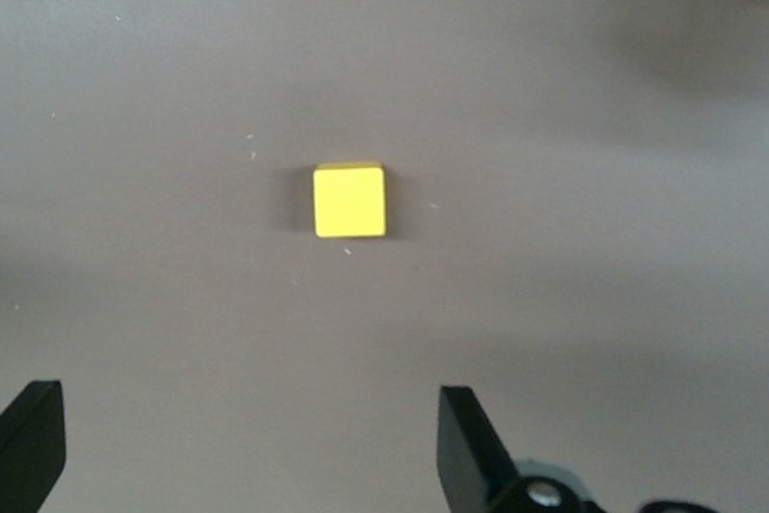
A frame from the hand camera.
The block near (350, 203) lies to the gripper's right.
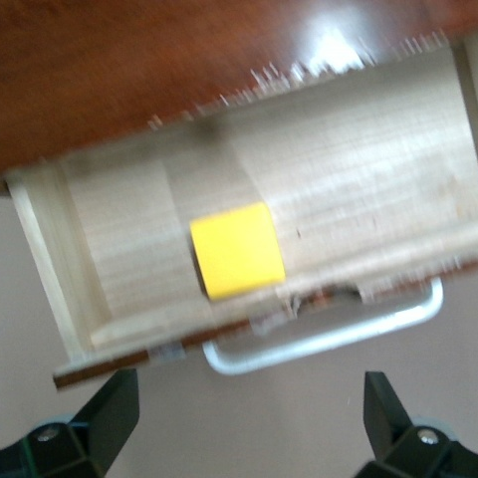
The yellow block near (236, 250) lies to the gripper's left.
